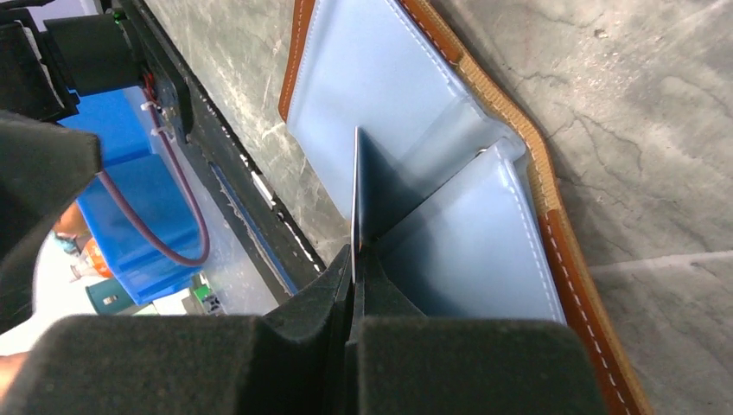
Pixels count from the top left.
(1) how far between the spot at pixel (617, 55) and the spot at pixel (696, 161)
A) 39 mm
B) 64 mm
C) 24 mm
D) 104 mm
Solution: C
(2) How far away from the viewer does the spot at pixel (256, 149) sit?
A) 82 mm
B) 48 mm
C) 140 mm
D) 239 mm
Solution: D
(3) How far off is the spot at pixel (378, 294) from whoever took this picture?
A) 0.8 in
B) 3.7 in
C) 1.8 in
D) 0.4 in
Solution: B
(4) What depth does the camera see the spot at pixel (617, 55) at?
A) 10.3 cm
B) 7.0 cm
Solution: B
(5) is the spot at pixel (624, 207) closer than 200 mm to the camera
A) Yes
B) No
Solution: A
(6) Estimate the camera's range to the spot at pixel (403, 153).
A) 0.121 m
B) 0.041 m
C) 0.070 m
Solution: A
